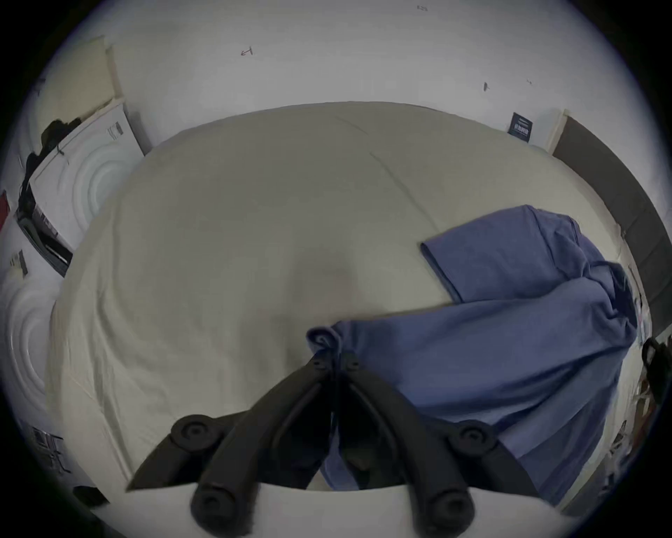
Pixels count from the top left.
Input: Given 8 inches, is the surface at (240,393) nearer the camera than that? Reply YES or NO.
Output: YES
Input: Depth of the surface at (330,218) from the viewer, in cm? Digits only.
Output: 19.1
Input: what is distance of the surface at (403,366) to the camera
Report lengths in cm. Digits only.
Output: 11.8
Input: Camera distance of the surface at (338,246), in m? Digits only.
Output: 0.173
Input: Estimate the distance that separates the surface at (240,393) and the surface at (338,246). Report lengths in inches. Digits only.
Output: 5.5
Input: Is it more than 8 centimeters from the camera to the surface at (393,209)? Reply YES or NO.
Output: YES
